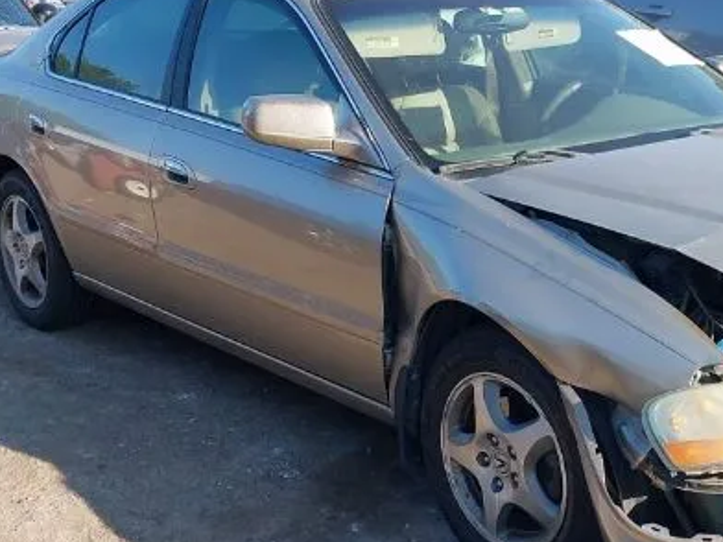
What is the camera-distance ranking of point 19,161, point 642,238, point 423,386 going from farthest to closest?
point 19,161, point 423,386, point 642,238

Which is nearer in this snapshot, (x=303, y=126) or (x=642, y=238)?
(x=642, y=238)

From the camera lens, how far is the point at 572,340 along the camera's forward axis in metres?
2.99

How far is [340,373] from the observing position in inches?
159

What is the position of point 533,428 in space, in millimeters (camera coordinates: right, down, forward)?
(449, 412, 3253)

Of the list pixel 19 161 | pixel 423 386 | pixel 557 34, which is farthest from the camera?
pixel 19 161

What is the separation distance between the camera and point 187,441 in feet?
15.2

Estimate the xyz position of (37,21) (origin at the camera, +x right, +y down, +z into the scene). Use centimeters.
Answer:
(-229, -178, 952)

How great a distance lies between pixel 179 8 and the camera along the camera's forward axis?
4.87 m

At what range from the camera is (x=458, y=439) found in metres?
3.54

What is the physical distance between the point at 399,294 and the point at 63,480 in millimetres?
1483

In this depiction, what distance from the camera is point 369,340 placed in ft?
12.5

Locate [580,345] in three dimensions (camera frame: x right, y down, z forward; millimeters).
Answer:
(521, 178, 2970)

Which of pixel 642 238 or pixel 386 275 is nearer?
pixel 642 238

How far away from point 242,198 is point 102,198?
1.05m

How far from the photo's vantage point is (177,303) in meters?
4.83

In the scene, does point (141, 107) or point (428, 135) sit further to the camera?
point (141, 107)

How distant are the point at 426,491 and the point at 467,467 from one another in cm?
68

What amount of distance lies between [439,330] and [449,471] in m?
0.40

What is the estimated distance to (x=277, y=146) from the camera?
158 inches

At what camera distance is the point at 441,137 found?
381 centimetres

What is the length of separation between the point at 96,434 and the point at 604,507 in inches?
98.1

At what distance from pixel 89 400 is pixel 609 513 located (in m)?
2.82
